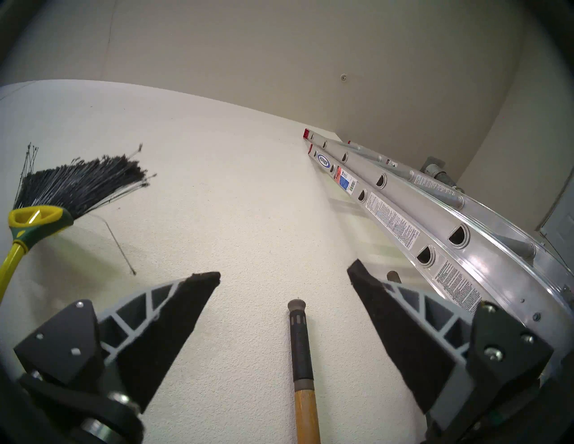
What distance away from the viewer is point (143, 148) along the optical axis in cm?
87.2

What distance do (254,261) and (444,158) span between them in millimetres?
2730

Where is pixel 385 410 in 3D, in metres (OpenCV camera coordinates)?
(0.200, 0.382, 0.355)

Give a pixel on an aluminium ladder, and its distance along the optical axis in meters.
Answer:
[403,223], 0.486 meters

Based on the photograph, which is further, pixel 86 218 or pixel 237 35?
pixel 237 35

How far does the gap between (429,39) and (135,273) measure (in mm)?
2570

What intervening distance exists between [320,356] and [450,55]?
2.60 meters

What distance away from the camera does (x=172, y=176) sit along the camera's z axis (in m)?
0.77

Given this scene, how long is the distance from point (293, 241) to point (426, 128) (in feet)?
7.40

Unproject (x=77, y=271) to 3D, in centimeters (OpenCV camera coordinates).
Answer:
(-44.7, 11.8, 39.5)

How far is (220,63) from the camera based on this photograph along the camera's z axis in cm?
165.1

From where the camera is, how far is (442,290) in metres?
0.35

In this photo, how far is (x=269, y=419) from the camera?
31.2cm

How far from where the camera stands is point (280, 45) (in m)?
1.59

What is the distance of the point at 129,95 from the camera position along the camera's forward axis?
1.40 m

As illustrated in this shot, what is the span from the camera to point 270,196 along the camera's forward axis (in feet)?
2.82

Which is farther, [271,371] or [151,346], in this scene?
[271,371]
